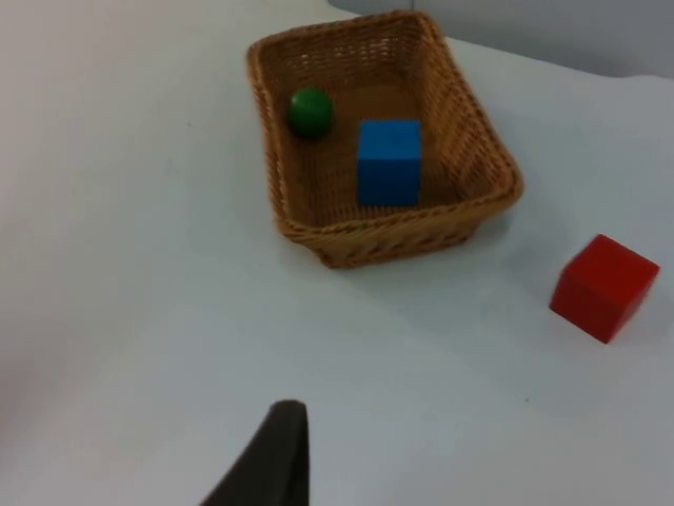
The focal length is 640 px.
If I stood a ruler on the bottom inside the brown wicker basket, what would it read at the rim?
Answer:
0.056 metres
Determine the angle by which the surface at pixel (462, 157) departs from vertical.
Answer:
16°
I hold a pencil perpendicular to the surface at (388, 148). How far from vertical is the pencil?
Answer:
1°
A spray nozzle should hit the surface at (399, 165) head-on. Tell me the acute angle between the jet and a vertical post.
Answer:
89°
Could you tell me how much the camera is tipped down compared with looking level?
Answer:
48°
